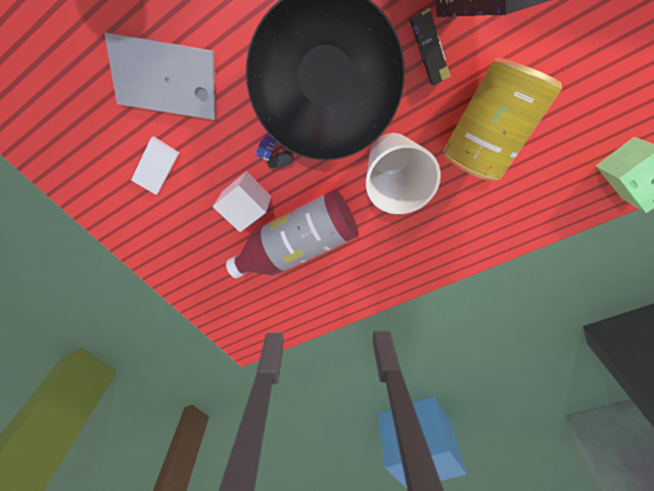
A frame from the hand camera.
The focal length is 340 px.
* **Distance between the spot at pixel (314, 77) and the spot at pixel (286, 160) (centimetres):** 10.0 centimeters
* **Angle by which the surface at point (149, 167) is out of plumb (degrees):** 90°
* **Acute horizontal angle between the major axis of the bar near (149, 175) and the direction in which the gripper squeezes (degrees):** 52°
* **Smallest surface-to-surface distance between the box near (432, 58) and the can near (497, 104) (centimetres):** 3.2 centimeters
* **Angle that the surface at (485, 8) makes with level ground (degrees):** 90°
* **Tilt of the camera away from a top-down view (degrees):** 34°
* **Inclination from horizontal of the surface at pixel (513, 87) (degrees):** 34°
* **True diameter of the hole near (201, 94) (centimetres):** 1.6 centimeters
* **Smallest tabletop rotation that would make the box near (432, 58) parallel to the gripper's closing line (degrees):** 63°
